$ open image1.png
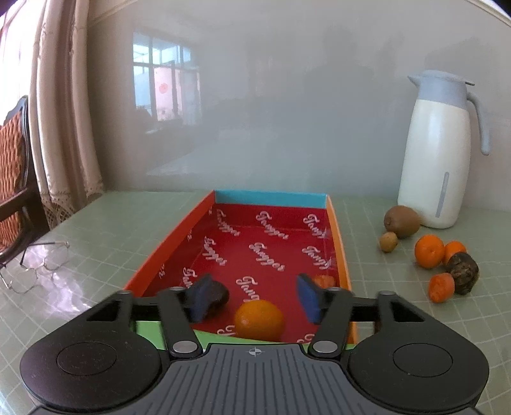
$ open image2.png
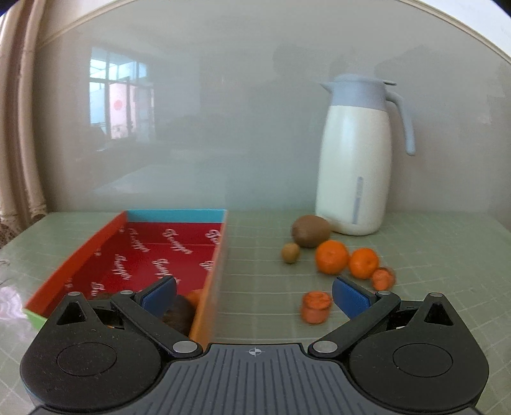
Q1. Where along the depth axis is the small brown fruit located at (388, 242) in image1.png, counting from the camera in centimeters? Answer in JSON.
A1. {"result_cm": 27.1}

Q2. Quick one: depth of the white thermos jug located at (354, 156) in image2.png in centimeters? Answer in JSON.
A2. {"result_cm": 32.9}

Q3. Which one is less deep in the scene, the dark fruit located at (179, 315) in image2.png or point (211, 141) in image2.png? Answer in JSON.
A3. {"result": "dark fruit located at (179, 315) in image2.png"}

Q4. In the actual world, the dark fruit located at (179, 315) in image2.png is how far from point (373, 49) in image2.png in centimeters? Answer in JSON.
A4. {"result_cm": 55.6}

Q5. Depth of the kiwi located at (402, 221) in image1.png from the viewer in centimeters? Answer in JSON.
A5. {"result_cm": 29.2}

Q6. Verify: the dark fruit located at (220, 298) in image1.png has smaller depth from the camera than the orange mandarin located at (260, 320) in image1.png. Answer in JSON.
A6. {"result": false}

